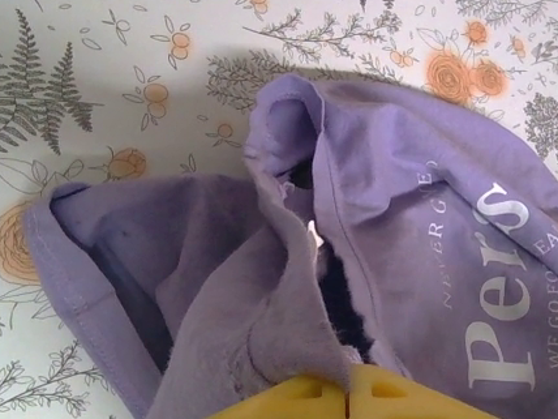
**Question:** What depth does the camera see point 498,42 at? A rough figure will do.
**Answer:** 40cm.

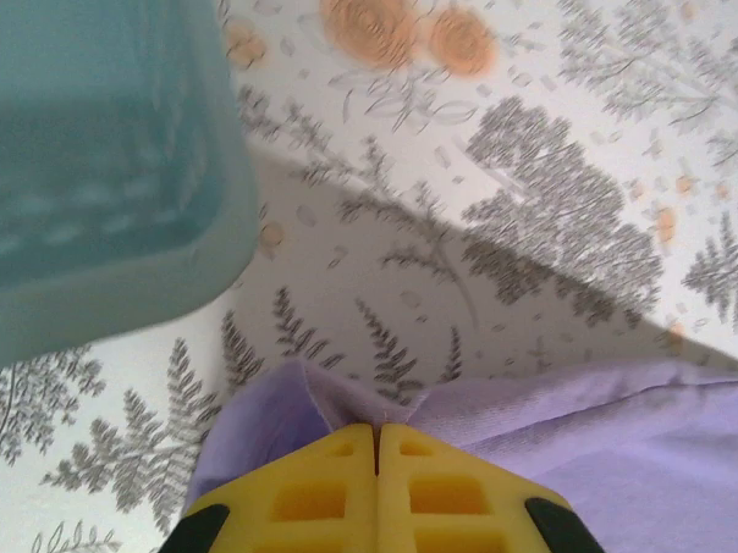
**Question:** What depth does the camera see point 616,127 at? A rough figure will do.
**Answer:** 23cm.

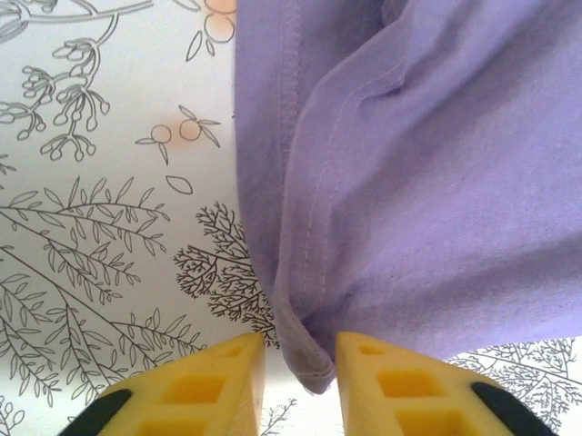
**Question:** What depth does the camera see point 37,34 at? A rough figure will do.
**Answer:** 11cm.

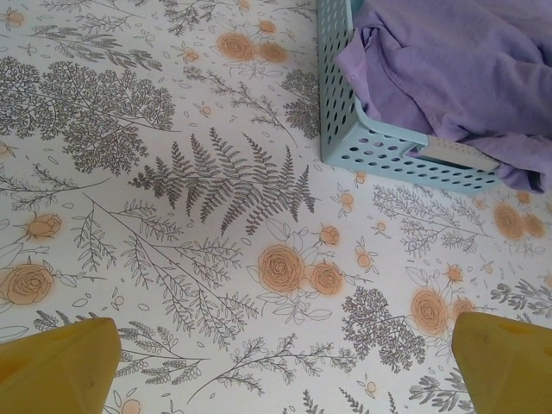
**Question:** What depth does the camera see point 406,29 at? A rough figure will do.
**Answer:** 33cm.

